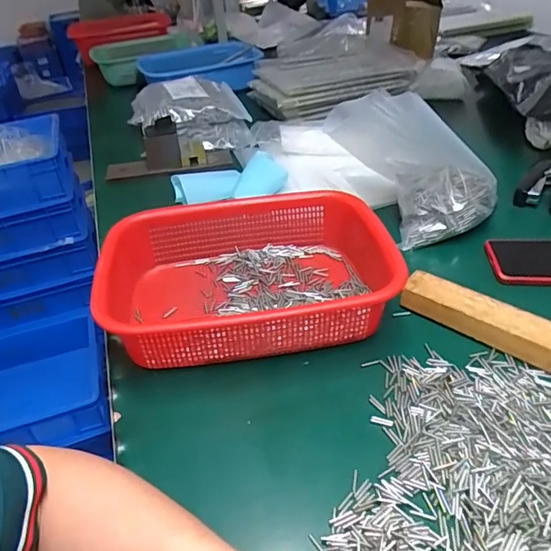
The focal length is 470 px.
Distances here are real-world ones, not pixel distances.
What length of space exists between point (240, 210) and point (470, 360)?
29.0 centimetres

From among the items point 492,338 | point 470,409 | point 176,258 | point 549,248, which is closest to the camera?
point 470,409

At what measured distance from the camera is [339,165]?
30.54 inches

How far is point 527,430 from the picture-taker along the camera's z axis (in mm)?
371

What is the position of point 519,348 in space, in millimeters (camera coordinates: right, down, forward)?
(215, 65, 431)

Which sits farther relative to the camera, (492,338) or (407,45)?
(407,45)

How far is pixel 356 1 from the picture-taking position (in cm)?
174.1

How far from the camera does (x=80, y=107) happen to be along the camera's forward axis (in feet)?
7.98

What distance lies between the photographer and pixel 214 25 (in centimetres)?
150.3

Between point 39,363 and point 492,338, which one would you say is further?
point 39,363

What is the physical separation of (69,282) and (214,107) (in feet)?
1.92

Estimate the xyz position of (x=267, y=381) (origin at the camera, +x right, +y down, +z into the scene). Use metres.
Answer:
(-0.008, 0.097, 0.432)

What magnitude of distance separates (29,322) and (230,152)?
69.7 centimetres

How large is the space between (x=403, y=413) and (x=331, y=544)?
0.12 metres

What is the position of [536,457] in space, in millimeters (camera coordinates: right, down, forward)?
(187, 131, 352)

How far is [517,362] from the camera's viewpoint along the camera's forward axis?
17.11 inches

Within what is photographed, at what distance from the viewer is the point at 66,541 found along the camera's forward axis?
10.97 inches

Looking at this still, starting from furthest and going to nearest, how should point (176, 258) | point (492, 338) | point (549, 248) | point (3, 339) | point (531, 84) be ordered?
point (3, 339) → point (531, 84) → point (549, 248) → point (176, 258) → point (492, 338)

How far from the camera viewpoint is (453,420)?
386 mm

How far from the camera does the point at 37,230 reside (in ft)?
3.40

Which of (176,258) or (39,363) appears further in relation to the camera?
(39,363)

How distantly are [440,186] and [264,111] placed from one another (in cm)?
51.5

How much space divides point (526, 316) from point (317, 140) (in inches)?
17.52
